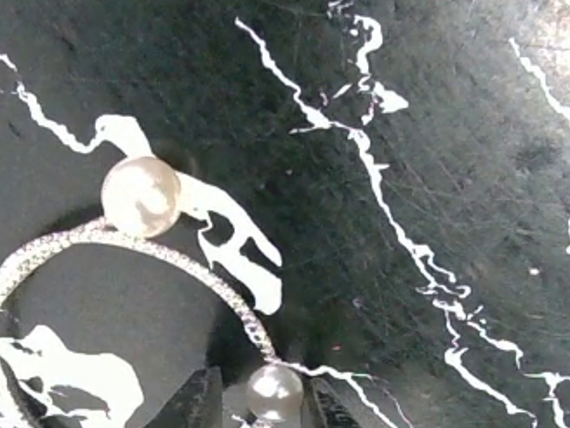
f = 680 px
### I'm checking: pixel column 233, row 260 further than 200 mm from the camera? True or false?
false

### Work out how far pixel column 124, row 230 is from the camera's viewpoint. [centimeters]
13.6 cm

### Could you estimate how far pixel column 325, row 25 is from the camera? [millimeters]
126 mm

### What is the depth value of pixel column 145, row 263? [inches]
5.6 in

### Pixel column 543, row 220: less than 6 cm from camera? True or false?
false

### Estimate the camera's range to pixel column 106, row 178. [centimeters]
13.4 cm

